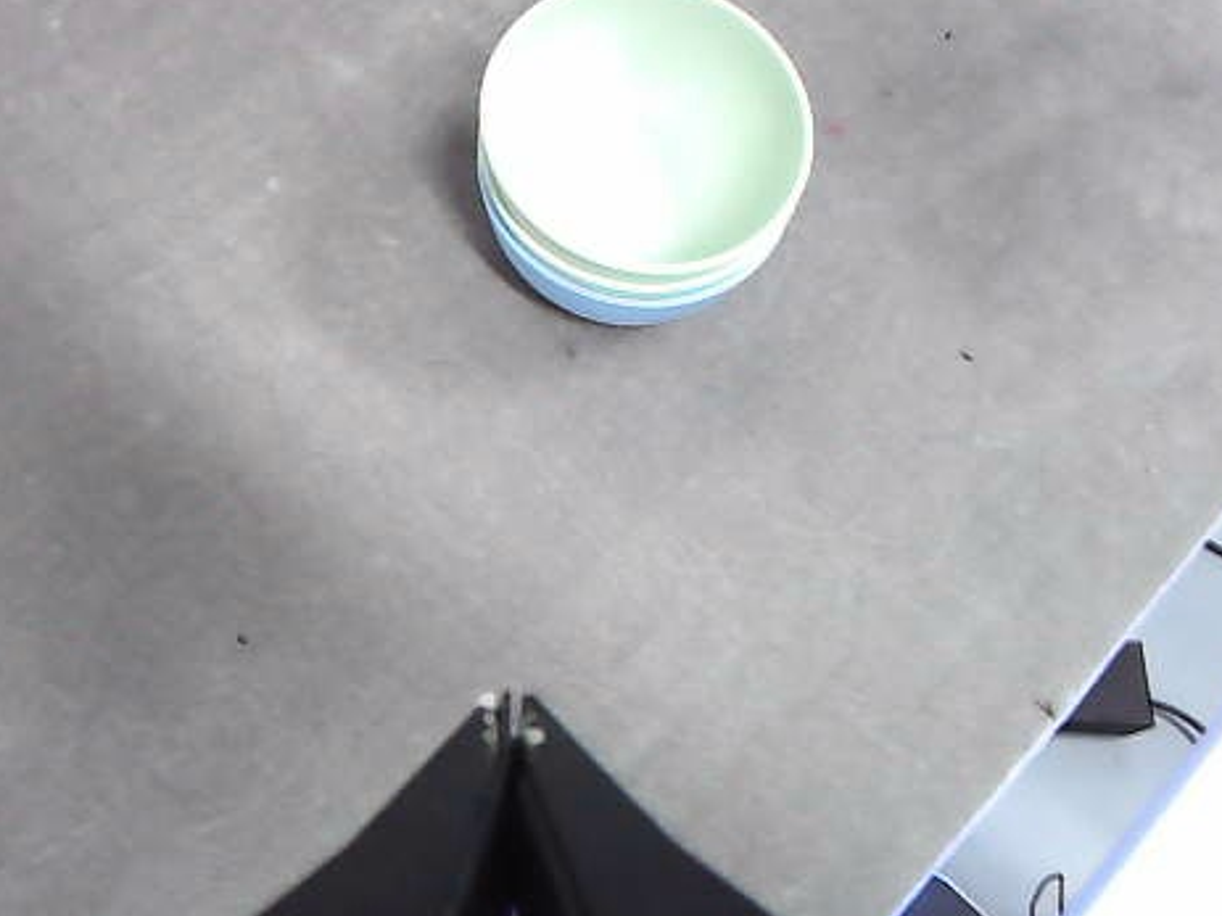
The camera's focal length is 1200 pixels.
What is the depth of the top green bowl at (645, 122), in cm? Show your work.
Actual size ≈ 14.9 cm
Edges: (481, 126), (811, 126)
Size in pixels = 811 − 481 = 330 px
Depth = focal length × actual size ÷ size in pixels = 1200 × 14.9 ÷ 330 = 54.2 cm
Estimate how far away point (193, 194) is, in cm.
56.4
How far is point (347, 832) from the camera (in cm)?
46.2
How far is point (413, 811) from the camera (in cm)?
10.2
